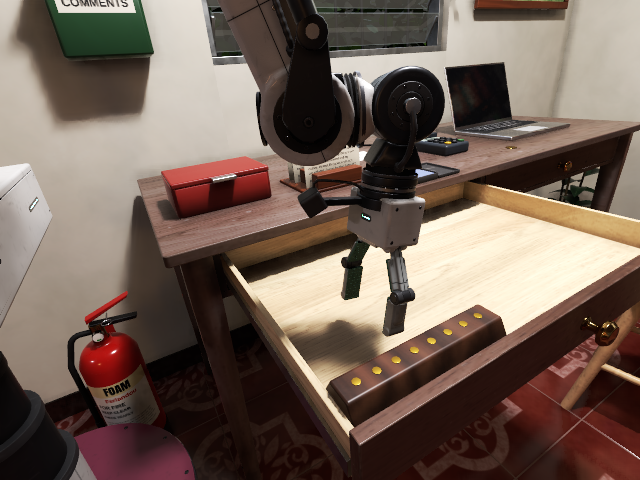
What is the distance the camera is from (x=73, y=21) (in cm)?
79.4

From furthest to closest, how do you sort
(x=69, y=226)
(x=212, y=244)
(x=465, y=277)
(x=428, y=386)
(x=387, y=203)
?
(x=69, y=226) > (x=465, y=277) > (x=212, y=244) > (x=387, y=203) > (x=428, y=386)

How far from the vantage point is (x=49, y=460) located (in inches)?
21.22

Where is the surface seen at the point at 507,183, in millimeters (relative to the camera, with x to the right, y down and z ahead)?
(531, -160, 975)

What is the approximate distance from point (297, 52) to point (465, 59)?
1.56 m

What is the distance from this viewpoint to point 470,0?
1.45m

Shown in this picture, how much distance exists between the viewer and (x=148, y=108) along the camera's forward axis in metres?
1.01

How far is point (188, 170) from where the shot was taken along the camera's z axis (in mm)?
748

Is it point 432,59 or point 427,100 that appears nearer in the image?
point 427,100

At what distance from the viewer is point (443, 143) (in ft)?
3.24

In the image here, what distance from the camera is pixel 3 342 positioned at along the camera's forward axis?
1.03 metres

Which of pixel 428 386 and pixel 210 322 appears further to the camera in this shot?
pixel 210 322

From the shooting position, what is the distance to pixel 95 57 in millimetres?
852

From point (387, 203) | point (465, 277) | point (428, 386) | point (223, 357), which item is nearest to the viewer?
point (428, 386)

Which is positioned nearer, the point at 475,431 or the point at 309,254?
the point at 309,254

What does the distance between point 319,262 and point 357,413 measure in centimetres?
39.6

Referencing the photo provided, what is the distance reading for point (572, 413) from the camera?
105.8 cm

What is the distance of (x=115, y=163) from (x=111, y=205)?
128 mm

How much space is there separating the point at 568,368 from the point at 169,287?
143.6cm

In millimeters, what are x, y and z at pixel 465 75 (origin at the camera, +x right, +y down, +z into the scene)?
(535, -605, 1265)

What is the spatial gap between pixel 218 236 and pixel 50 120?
0.70 metres

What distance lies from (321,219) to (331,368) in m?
0.30

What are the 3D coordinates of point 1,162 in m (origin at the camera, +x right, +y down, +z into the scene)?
(-0.823, -0.200, 0.890)
